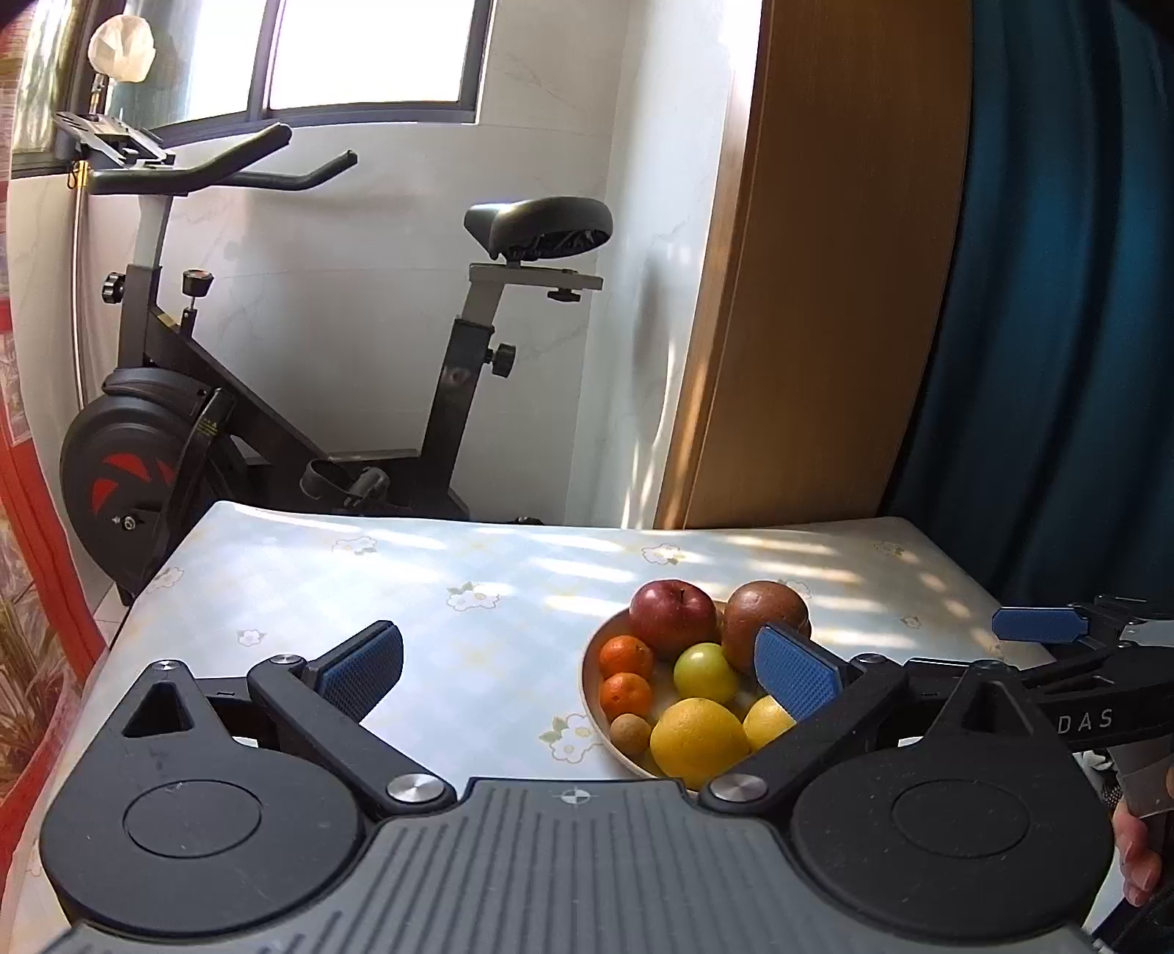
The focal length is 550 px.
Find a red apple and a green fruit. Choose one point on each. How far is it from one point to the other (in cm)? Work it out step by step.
Red apple: pixel (670, 614), depth ~ 38.7 cm
Green fruit: pixel (703, 674), depth ~ 35.3 cm
Difference across the image ~ 4.0 cm
Depth difference = 38.7 - 35.3 = 3.4 cm
Straight-line distance = sqrt(difference across the image**2 + depth difference**2) = sqrt(4.0**2 + 3.4**2) = 5.2 cm
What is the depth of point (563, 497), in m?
1.30
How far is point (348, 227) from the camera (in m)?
0.92
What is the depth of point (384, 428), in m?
1.14
